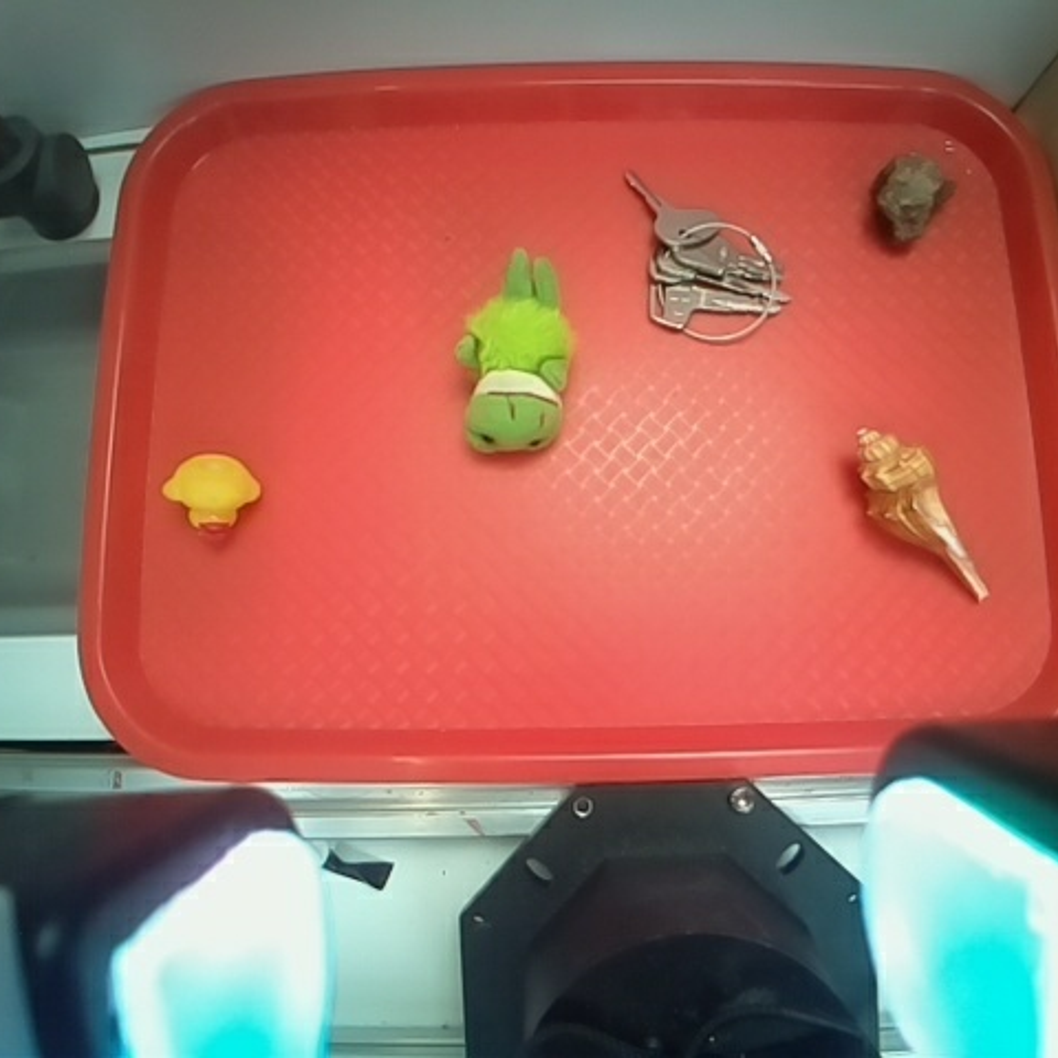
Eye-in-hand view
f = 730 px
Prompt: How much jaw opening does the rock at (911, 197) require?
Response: 2.9 cm

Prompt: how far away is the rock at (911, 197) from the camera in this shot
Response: 29.6 cm

